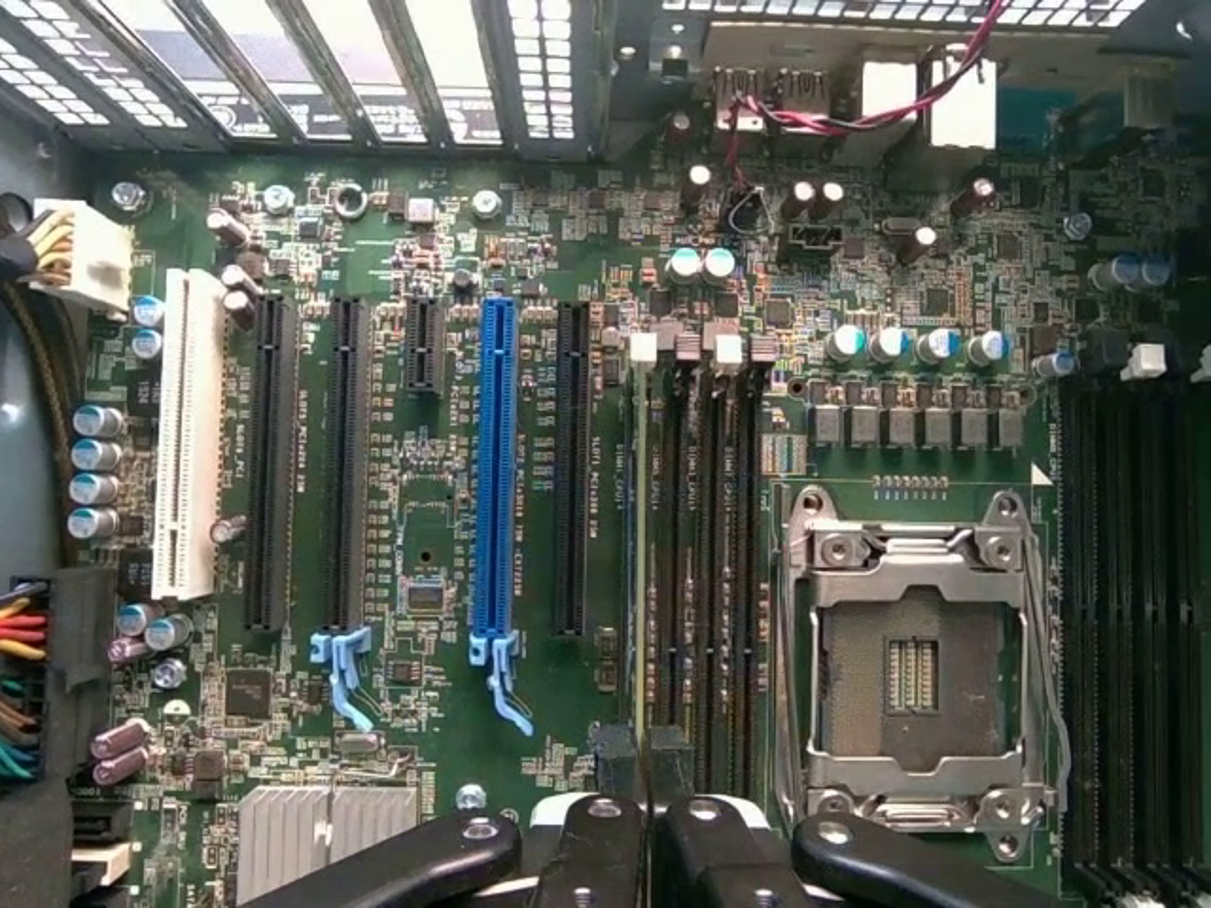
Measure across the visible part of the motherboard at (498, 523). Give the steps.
Real size ≈ 27.9 cm
Endpoints: (72, 530), (1079, 514)
Size in pixels = √((1079 − 72)² + (530 − 514)²) = 1007 px
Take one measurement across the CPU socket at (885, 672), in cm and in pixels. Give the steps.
Real size ≈ 7.3 cm
Endpoints: (776, 670), (1034, 677)
Size in pixels = √((1034 − 776)² + (677 − 670)²) = 258 px
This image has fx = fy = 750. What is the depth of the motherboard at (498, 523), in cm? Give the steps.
Depth = focal length × real size / size in pixels = 750 × 27.9 / 1007 = 20.8 cm
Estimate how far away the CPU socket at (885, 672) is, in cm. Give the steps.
Depth = focal length × real size / size in pixels = 750 × 7.3 / 258 = 21.2 cm
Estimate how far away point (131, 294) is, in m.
0.208
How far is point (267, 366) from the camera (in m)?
0.201
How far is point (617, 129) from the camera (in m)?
0.215
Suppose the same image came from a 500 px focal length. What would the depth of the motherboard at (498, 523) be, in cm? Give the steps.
Depth = focal length × real size / size in pixels = 500 × 27.9 / 1007 = 13.9 cm
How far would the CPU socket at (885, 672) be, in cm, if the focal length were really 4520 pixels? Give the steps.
Depth = focal length × real size / size in pixels = 4520 × 7.3 / 258 = 127.9 cm
